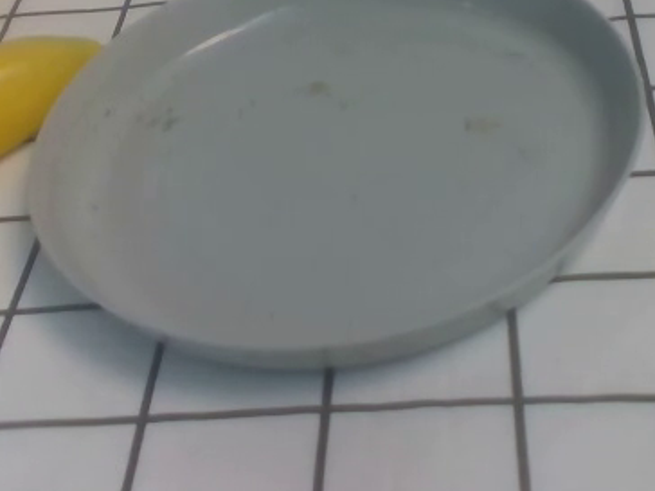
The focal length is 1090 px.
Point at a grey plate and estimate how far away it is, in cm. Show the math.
Pixel: (326, 162)
Endpoints: (27, 189), (639, 128)
Size in the image = sqrt((639 - 27)**2 + (189 - 128)**2) = 615 px
Real size ~ 18.9 cm
Depth = focal length * real size / size in the image = 1090 * 18.9 / 615 = 33.5 cm
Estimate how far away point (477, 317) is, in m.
0.286
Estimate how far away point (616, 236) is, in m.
0.314
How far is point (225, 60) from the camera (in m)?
0.403
